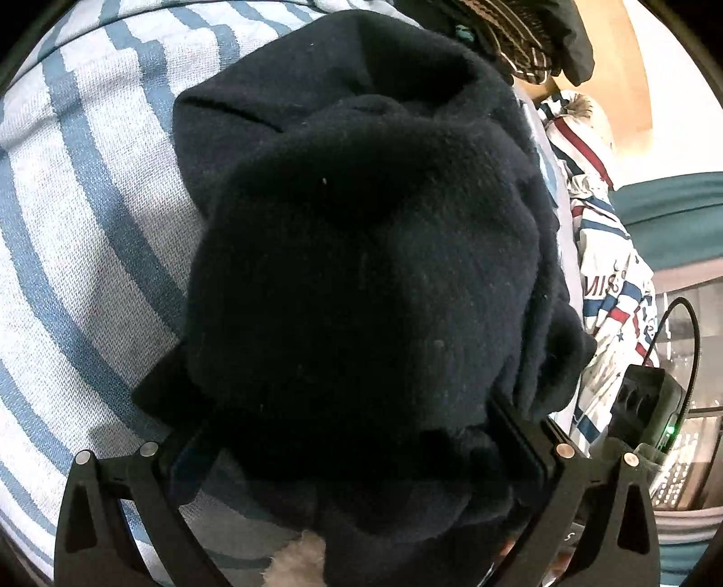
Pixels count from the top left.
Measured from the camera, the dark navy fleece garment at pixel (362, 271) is 0.065 m away.
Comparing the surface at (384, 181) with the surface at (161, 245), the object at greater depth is the surface at (161, 245).
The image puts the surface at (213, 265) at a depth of 0.069 m.
